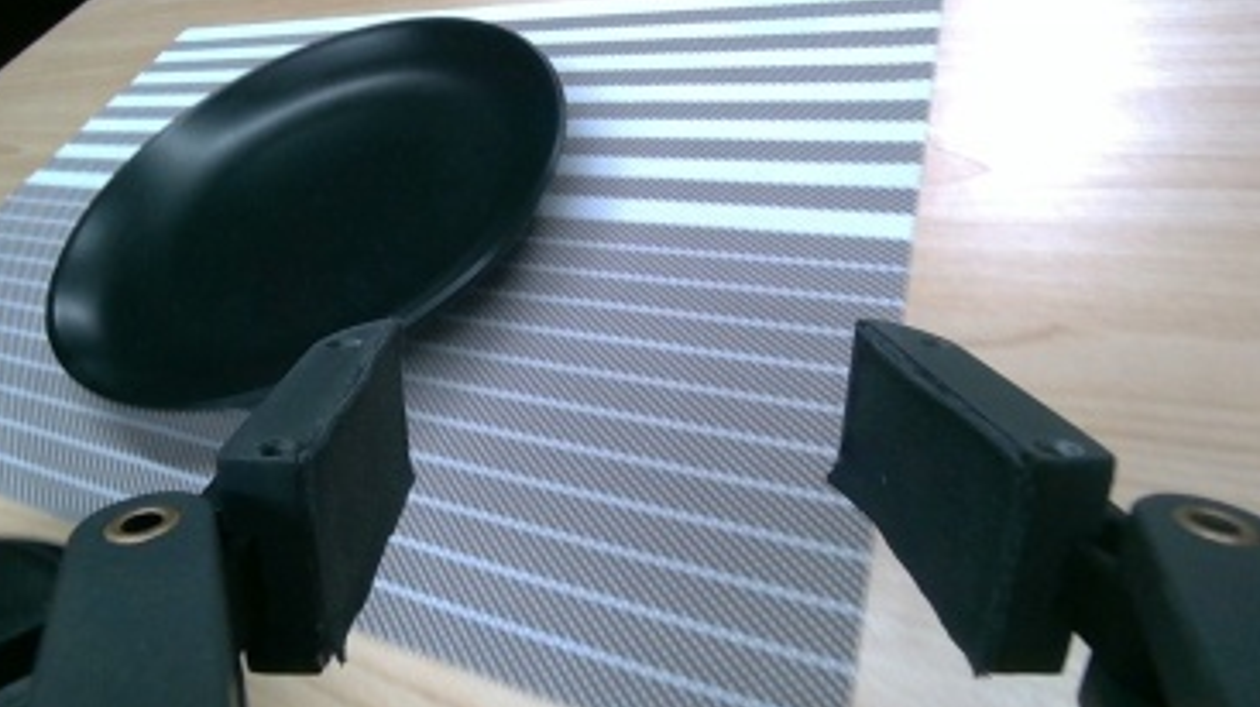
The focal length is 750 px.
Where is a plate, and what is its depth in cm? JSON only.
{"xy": [331, 193], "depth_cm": 31.0}
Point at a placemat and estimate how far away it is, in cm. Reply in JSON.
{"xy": [630, 557], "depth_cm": 18.7}
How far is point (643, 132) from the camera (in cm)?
28.9
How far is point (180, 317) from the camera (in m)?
0.285
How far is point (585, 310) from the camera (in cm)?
24.1
